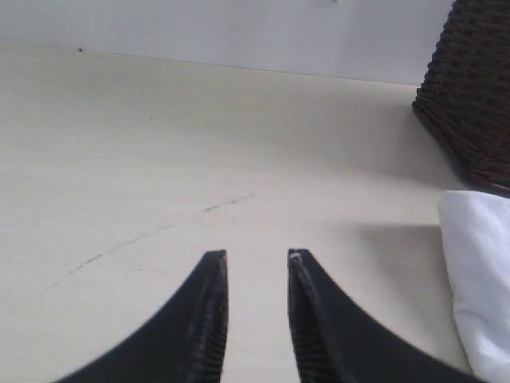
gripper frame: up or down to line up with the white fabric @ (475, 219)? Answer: down
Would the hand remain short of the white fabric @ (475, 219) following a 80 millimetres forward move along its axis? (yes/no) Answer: yes
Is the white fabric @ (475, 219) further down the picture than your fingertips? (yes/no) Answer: no
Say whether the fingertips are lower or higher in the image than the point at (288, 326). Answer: higher
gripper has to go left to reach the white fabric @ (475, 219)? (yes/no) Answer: no
